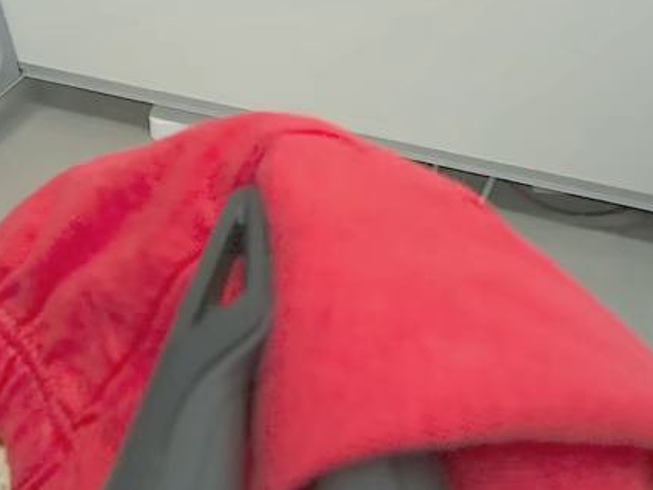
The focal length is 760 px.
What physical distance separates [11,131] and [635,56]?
2.407 ft

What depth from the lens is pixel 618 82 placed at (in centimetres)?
68.4

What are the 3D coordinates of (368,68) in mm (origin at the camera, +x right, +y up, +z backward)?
(42, 181, -758)

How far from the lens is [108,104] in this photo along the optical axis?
3.217ft

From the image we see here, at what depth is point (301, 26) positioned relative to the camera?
2.454 ft

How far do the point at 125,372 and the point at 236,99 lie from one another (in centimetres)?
75.8

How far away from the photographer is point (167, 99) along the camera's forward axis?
877 mm

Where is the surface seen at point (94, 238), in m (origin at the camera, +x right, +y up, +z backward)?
(-0.034, 0.001, -0.107)

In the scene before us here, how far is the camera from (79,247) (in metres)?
0.108

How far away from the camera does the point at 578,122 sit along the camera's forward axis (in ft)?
2.385

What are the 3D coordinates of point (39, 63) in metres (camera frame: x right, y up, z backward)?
(-0.361, 0.226, -0.906)

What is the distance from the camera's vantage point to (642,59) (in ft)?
2.173

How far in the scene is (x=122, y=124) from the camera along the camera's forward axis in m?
0.952

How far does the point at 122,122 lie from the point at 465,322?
0.938 metres

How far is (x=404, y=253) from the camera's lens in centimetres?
7.7

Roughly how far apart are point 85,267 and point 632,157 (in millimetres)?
716
